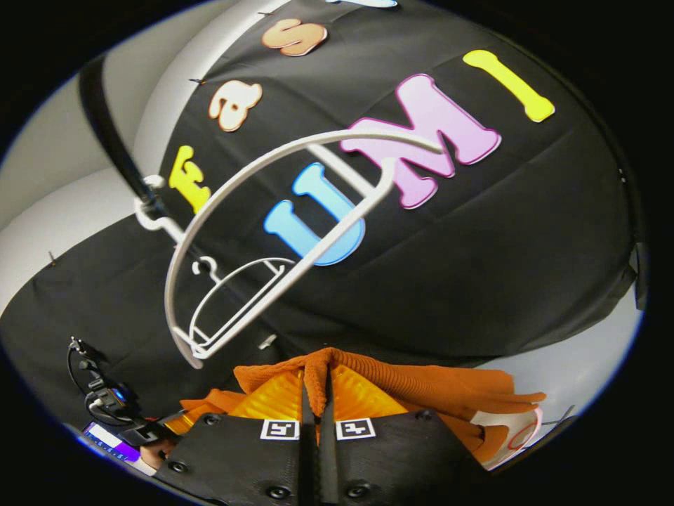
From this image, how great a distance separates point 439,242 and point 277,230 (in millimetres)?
525

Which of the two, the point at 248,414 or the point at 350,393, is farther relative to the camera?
the point at 350,393

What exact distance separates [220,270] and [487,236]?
1096 millimetres

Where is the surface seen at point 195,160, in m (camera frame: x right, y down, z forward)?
(-0.585, -0.454, 0.737)

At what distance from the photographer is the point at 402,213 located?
585 mm

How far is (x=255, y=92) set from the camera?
532mm

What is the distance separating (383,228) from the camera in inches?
24.55

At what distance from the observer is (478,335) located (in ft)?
2.205

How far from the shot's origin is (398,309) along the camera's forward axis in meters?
0.735

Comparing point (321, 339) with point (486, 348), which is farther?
point (321, 339)

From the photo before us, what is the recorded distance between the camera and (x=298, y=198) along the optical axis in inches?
26.49

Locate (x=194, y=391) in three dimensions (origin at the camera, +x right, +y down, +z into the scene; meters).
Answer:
(-0.711, 0.809, 0.768)

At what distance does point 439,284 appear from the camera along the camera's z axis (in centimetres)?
64.0

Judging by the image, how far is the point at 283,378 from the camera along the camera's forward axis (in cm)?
10.7

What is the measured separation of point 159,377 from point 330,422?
1.225 metres

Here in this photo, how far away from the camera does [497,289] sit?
1.886 feet

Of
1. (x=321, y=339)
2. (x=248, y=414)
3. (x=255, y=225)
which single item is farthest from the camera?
(x=321, y=339)

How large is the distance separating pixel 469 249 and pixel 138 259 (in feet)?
5.059

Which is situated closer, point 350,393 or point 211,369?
point 350,393

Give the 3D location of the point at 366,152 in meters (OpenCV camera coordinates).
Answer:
(0.084, -0.300, 0.535)

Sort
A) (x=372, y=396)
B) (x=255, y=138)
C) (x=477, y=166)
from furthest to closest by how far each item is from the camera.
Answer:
(x=255, y=138) → (x=477, y=166) → (x=372, y=396)

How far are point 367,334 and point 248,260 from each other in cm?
60.4

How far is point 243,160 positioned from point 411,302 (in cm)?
79.3
